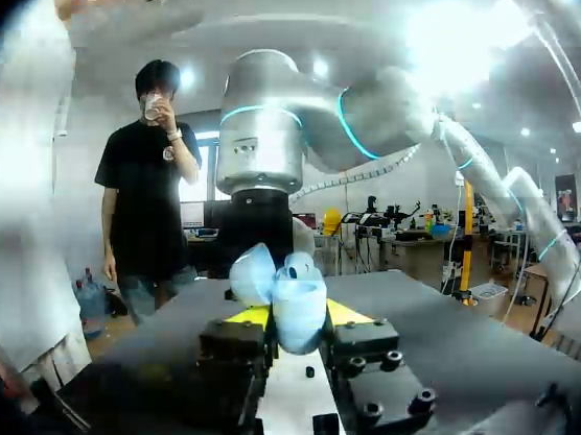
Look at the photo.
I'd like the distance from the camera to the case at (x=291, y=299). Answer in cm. 9.3 cm
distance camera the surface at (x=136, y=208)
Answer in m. 0.685 m
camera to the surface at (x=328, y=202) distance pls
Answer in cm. 277.5 cm
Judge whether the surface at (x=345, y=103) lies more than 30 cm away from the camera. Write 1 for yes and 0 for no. 0
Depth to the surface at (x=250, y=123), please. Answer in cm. 20.0 cm
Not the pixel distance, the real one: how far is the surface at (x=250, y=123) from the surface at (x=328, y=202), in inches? 103.5 in
